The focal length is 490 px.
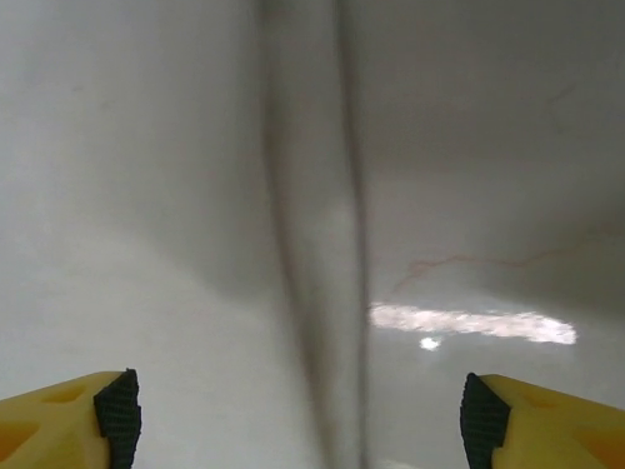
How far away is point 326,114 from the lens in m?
0.109

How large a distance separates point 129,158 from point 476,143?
3.56 inches

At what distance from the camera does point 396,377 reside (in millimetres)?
128

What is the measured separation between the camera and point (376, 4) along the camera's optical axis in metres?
0.096

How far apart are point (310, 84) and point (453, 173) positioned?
36 millimetres

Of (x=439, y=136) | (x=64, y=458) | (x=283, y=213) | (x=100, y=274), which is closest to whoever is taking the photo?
(x=64, y=458)

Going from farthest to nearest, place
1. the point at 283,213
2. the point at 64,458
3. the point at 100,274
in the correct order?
the point at 100,274, the point at 283,213, the point at 64,458

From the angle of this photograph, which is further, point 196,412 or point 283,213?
point 196,412

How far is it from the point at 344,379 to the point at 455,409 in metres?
0.029

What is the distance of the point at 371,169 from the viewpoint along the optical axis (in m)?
0.110

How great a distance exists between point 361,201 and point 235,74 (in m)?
0.042

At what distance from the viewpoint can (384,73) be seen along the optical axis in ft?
0.331

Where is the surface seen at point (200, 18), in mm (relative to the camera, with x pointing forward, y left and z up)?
(110, 26, 50)

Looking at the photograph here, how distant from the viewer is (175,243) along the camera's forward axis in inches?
5.47

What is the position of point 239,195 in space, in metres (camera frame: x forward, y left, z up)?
(0.125, 0.019, 0.010)

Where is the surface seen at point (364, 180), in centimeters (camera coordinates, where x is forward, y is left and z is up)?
(11.1, -1.2, 1.2)

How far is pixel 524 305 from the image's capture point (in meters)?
0.109

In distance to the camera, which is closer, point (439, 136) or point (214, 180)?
point (439, 136)

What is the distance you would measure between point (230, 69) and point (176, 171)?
32 millimetres

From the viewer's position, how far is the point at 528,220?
10.2 cm

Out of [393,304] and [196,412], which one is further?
[196,412]

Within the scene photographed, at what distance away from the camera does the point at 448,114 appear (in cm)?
10.0

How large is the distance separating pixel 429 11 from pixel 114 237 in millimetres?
108
